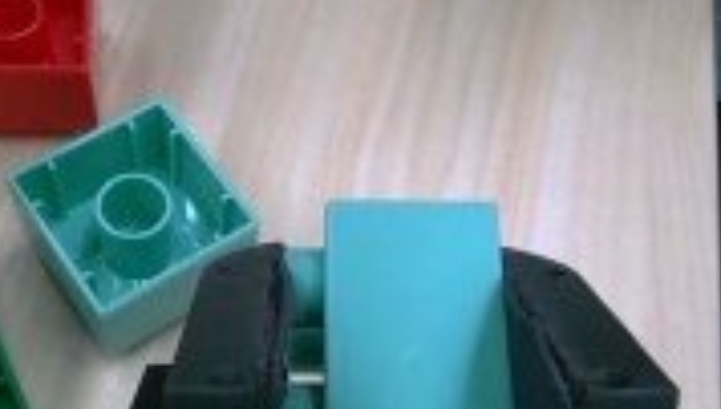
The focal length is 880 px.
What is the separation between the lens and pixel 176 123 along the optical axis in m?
0.159

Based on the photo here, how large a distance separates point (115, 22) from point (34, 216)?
69mm

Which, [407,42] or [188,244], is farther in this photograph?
[407,42]

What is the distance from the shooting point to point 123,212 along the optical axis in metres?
0.158

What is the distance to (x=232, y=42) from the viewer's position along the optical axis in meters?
0.201

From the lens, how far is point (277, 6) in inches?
8.21

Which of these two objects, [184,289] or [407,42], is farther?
[407,42]

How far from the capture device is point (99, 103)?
17.9cm

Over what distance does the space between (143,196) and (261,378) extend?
8.7 centimetres

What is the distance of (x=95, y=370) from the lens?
156 millimetres

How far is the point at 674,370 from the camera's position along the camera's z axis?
17.7cm

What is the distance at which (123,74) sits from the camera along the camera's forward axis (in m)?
0.191

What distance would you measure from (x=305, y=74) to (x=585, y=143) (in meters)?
0.065

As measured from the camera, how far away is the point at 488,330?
0.310 feet

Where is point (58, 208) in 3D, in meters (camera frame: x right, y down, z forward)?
(-0.055, 0.001, 0.158)

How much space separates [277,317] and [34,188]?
0.080m

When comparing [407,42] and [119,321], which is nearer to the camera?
[119,321]

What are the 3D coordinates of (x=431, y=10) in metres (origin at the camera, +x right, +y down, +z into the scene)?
(0.016, -0.046, 0.215)

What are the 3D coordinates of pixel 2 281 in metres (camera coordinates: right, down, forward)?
(-0.068, 0.015, 0.162)

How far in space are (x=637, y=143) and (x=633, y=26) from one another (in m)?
0.035
